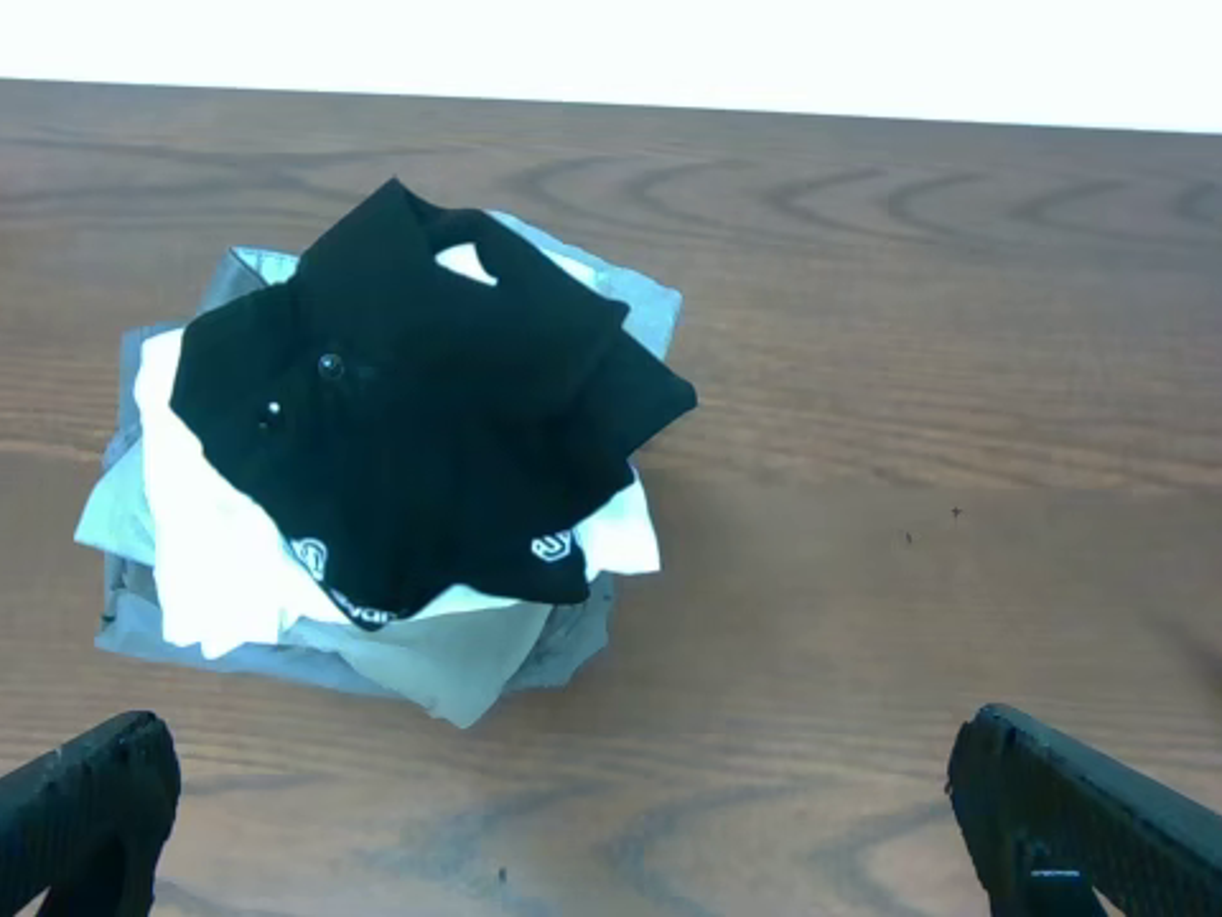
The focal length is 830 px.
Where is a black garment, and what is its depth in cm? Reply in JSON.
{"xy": [423, 406], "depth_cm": 37.0}
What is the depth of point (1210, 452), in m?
0.547
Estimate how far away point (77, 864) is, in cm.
7.8
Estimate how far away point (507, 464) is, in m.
0.368
